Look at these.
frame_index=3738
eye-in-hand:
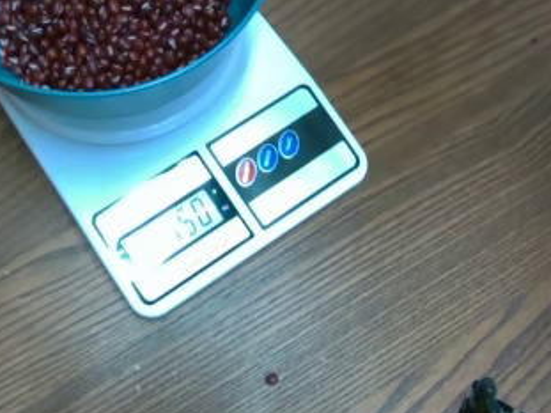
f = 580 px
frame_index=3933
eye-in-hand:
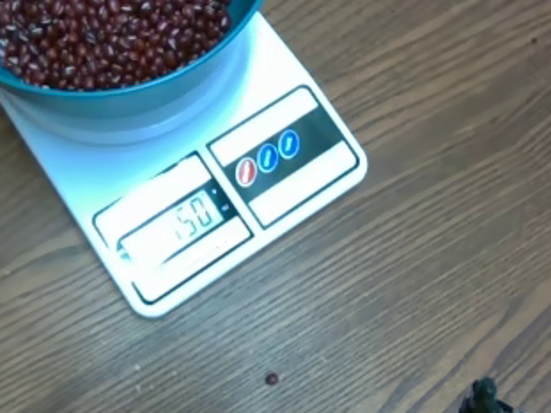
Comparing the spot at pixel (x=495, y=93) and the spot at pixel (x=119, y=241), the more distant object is the spot at pixel (x=495, y=93).
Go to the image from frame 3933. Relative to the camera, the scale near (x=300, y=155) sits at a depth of 32.1 centimeters.
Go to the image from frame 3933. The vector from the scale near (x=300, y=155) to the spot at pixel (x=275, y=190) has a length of 2.4 centimeters.
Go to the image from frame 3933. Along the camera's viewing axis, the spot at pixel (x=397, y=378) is 31.3 centimeters out.
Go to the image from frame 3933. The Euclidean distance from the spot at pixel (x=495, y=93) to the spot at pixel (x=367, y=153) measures 9.0 centimeters.
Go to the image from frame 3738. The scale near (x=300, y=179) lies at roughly 31.9 centimeters from the camera.
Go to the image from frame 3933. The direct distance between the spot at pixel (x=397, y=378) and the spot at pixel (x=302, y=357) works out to 5.1 centimeters.
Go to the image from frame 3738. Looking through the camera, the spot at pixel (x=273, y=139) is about 32.0 centimeters away.
